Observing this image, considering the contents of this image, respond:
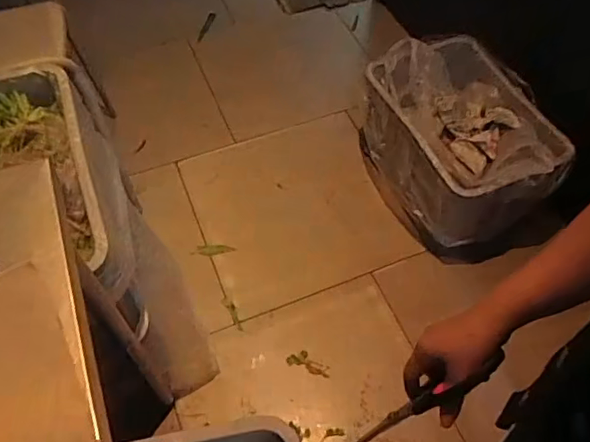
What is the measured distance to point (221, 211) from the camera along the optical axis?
1641 millimetres

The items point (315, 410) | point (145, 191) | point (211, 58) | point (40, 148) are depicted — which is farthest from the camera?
point (211, 58)

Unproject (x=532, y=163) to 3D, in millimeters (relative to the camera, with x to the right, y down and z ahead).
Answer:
(589, -144, 1303)

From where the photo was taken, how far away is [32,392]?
0.465 m

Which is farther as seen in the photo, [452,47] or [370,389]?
[452,47]

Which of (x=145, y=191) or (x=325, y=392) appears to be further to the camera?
(x=145, y=191)

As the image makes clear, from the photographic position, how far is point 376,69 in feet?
4.953

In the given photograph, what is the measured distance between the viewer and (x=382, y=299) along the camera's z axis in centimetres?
144.3

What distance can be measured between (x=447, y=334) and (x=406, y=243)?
1.112m

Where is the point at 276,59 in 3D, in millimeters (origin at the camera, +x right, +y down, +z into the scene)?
(-69, -624, 2051)

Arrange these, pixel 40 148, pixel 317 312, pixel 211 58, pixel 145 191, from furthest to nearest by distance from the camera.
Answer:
1. pixel 211 58
2. pixel 145 191
3. pixel 317 312
4. pixel 40 148

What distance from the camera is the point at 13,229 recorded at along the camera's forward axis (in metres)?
0.614

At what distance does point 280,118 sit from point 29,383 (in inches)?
72.05

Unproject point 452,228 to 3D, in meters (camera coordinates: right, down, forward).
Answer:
(0.410, 0.018, 1.374)

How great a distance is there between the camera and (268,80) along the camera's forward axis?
2.106 metres

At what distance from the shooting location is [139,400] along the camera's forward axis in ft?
3.965

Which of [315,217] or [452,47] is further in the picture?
[315,217]

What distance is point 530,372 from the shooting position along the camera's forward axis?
117.6cm

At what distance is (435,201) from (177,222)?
2.496 feet

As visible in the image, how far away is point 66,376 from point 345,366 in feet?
3.206

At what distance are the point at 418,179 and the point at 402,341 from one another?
1.387 feet

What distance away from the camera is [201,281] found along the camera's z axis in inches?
58.52

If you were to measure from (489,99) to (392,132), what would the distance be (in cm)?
28.3
